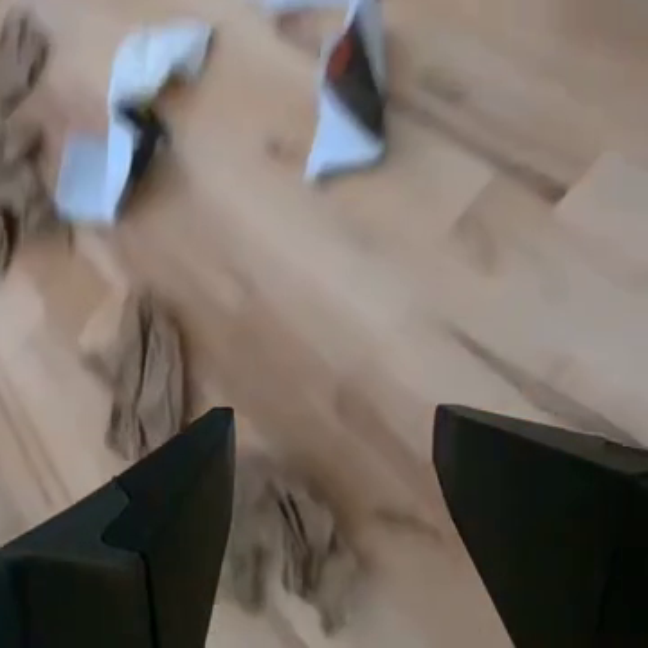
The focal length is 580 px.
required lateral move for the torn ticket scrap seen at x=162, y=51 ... Left
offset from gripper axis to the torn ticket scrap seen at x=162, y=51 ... Left 3.3 in and up 3.6 in
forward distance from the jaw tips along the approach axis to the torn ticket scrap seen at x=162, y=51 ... 11.9 in
